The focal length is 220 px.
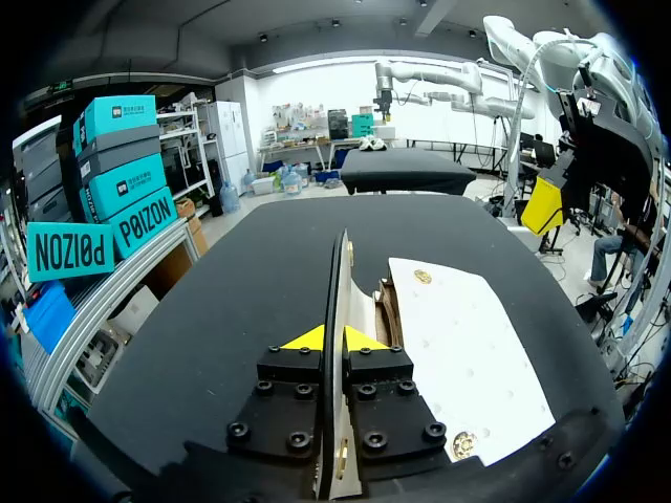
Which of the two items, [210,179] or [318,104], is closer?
[210,179]

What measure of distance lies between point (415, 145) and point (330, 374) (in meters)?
4.802

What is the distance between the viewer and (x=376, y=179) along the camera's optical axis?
100.0 centimetres

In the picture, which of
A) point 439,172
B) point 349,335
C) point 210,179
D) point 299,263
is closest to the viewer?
point 349,335

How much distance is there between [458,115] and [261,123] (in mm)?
4343

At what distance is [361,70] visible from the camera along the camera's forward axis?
3556 mm

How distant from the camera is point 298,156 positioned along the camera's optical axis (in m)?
4.406

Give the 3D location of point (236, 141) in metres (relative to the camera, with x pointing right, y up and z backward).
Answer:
(-1.914, 2.092, -3.645)

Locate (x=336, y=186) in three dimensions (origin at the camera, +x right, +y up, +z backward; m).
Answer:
(0.017, 1.116, -3.783)

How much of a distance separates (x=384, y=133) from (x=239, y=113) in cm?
296.4

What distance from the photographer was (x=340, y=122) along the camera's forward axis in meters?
3.913

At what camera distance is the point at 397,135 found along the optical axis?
12.858 ft

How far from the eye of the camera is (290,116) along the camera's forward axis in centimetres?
424.5

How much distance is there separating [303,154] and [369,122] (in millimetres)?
1536

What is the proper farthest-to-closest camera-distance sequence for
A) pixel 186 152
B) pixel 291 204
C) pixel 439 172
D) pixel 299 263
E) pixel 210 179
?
pixel 210 179
pixel 186 152
pixel 439 172
pixel 291 204
pixel 299 263

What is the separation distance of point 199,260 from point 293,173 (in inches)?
139.32

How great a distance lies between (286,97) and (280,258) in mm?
5054

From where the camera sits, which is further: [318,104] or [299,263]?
[318,104]

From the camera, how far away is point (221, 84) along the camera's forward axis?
335.5cm

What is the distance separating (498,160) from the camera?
3.967m

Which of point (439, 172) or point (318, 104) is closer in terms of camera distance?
point (439, 172)

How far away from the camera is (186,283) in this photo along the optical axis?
354mm

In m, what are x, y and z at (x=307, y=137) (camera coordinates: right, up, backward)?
(-0.595, 2.438, -4.382)
